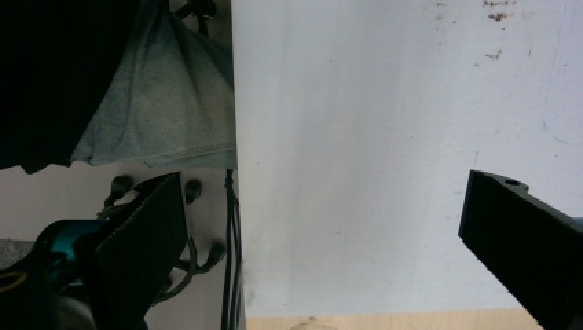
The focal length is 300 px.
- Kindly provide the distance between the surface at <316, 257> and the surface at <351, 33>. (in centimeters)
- 22.2 centimeters.
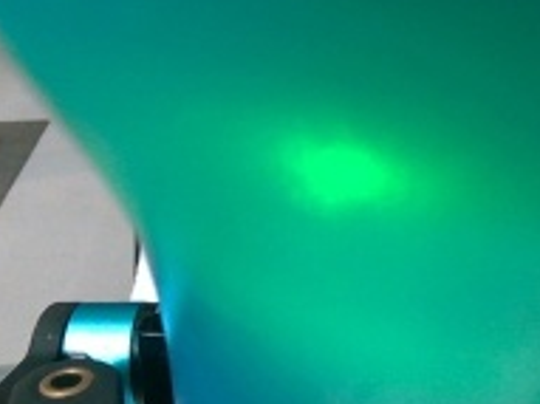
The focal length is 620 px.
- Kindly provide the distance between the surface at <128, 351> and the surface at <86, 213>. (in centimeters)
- 132.8 centimeters.
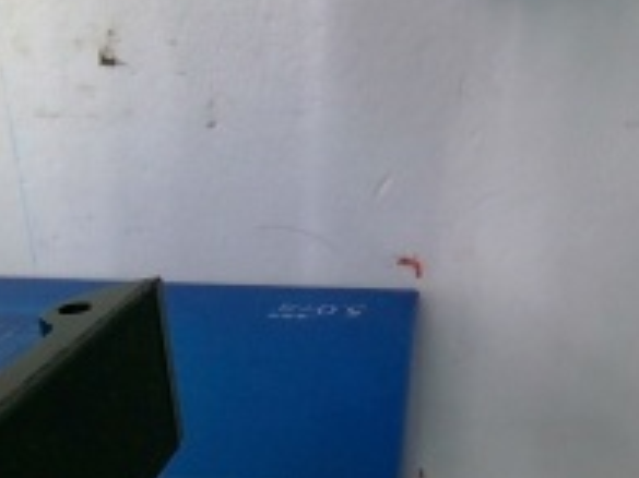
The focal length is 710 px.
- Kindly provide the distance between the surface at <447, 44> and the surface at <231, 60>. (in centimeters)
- 8.0 centimeters.
